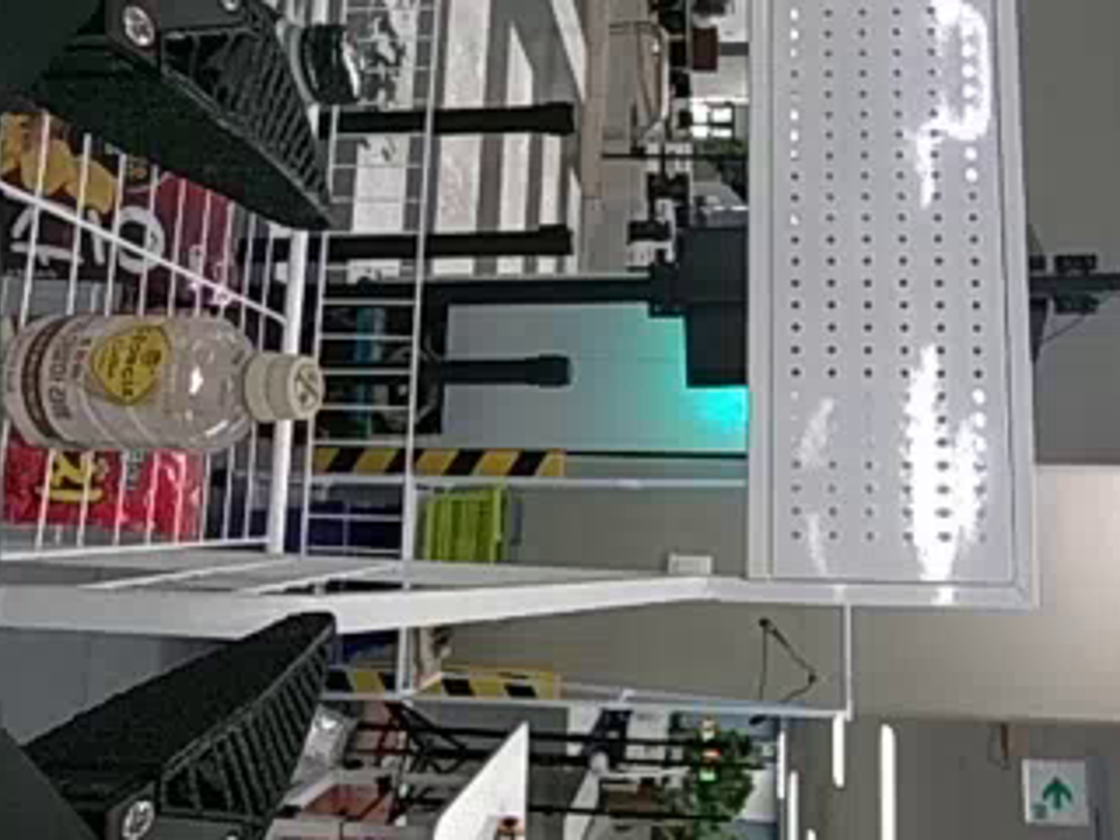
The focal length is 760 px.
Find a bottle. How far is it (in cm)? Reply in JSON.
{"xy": [131, 383], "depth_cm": 32.3}
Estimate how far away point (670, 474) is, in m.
2.222
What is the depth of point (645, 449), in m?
2.217
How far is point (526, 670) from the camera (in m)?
2.119
